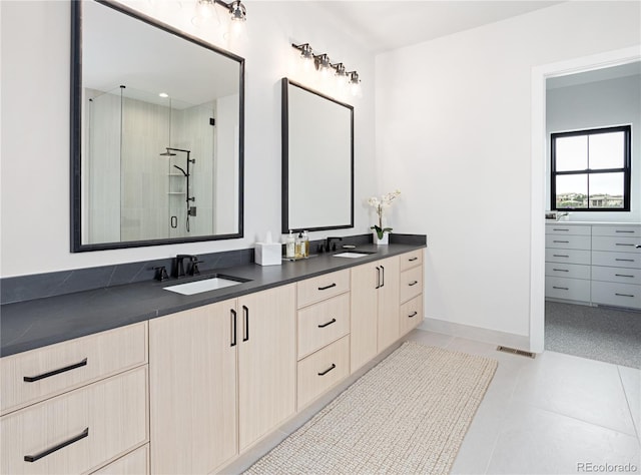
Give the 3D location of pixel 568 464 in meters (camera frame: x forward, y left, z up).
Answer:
(1.69, -1.14, -1.05)

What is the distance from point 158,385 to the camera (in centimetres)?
126

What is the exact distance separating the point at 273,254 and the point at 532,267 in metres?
2.15

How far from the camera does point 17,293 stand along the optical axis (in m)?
1.36

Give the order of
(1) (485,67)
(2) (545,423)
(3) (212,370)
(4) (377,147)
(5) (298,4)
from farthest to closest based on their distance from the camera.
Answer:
(4) (377,147)
(1) (485,67)
(5) (298,4)
(2) (545,423)
(3) (212,370)

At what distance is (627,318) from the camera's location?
3.87 metres

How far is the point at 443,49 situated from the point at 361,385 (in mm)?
3000

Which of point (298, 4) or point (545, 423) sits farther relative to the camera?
point (298, 4)

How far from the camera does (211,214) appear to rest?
2.08 meters

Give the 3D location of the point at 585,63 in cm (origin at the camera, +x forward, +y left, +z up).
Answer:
(276, -200, 131)

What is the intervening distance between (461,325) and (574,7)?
2.71 metres

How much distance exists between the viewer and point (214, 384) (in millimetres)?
1452

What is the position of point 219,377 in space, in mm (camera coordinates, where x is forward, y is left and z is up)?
(1470, 405, -563)

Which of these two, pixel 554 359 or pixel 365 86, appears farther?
pixel 365 86

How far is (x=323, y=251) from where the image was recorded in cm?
295

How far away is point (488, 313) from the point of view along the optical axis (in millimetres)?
3244

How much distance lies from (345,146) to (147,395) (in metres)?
2.56

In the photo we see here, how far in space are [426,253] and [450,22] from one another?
2026 mm

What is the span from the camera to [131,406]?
46.6 inches

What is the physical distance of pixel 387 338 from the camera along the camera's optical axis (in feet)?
9.18

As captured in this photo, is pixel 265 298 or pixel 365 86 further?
pixel 365 86

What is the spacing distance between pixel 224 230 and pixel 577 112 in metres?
4.91

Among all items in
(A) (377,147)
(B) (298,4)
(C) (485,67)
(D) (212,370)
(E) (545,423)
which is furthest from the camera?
(A) (377,147)
